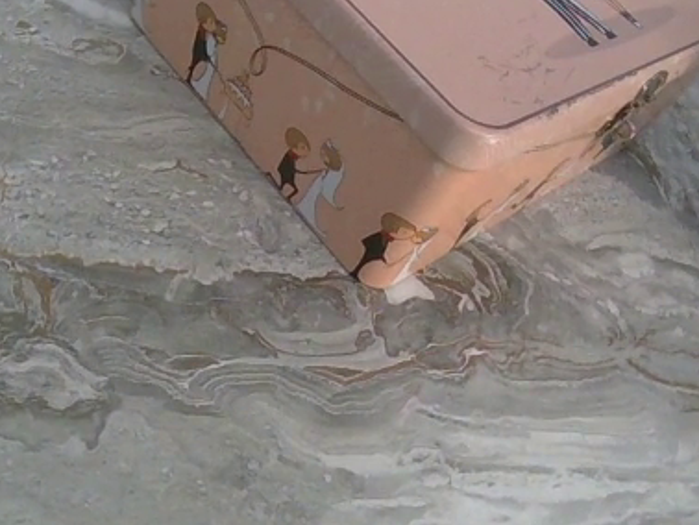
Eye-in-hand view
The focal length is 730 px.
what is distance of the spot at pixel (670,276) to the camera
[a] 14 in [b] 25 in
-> [a]
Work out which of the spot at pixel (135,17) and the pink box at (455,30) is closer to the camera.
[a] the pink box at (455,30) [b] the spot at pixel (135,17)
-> [a]
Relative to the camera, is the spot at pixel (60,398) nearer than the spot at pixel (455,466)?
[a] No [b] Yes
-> [b]
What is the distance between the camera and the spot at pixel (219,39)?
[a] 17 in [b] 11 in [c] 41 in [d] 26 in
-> [b]
